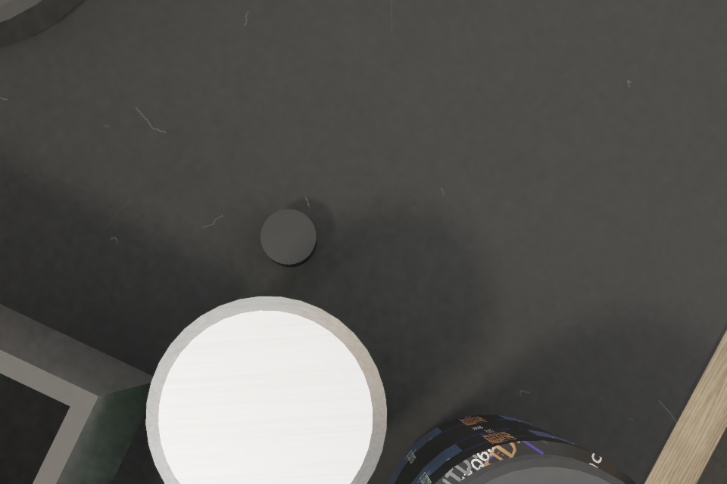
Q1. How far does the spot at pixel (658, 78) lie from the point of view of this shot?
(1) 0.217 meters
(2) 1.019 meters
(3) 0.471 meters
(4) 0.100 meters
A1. 3

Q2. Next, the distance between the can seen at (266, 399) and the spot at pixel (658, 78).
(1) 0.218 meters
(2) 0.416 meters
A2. 1

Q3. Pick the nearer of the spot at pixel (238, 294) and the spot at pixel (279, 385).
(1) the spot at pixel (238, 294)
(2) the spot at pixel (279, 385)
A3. 2

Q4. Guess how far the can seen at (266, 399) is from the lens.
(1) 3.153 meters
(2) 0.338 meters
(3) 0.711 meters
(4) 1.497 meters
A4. 2

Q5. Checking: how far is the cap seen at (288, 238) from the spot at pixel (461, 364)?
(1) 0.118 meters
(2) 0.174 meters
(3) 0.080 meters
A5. 3

